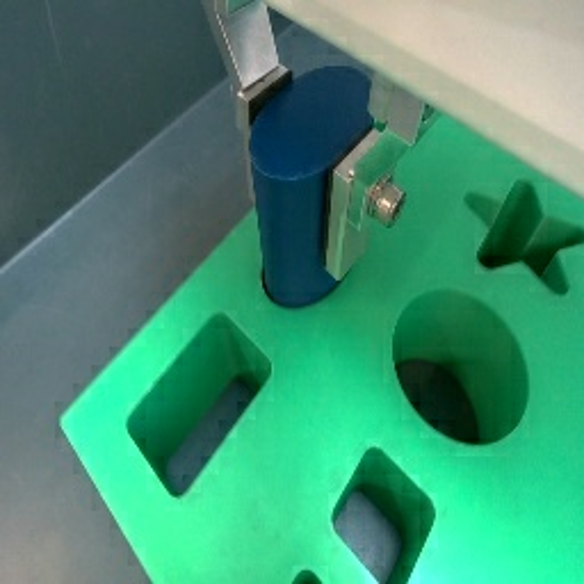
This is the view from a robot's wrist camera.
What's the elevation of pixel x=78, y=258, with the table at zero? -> 0.0 centimetres
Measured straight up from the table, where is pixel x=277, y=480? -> 4.9 centimetres
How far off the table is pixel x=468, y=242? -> 4.8 centimetres
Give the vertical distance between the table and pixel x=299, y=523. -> 4.9 centimetres
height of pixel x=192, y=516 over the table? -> 4.9 centimetres
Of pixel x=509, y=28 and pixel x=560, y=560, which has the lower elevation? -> pixel x=560, y=560
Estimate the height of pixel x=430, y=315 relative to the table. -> 3.5 centimetres
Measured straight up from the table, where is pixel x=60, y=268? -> 0.0 centimetres
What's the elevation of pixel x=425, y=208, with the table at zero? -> 4.9 centimetres
